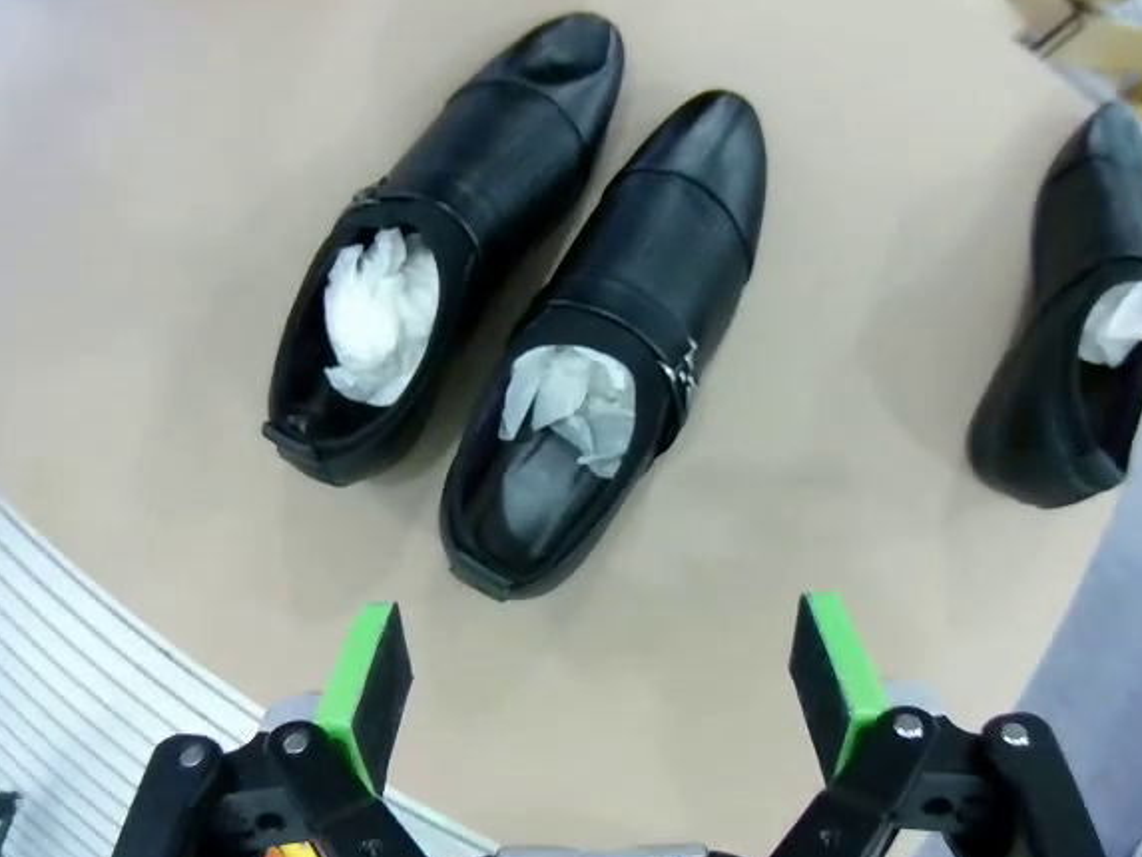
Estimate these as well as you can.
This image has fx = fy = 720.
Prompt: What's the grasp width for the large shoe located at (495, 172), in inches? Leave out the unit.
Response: 2.9

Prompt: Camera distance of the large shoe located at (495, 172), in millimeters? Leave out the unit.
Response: 308

